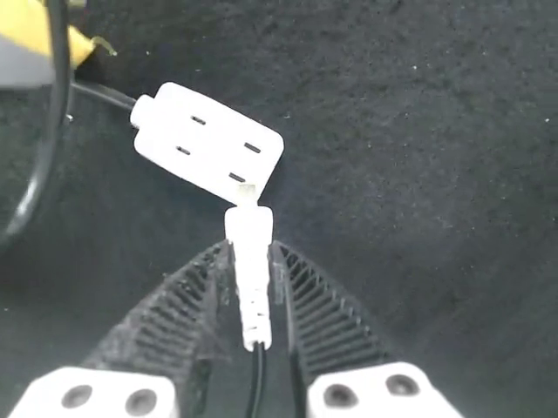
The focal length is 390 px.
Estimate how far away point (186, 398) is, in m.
0.08
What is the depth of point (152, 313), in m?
0.09
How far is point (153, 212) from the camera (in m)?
0.16
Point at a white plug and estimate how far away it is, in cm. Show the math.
Position in the image: (194, 137)
Endpoints: (134, 107), (269, 175)
Apparent span = √((269 - 134)² + (175 - 107)²) = 151 px
Physical span ≈ 5.5 cm
Depth = focal length · physical span / apparent span = 390 · 5.5 / 151 = 14.2 cm
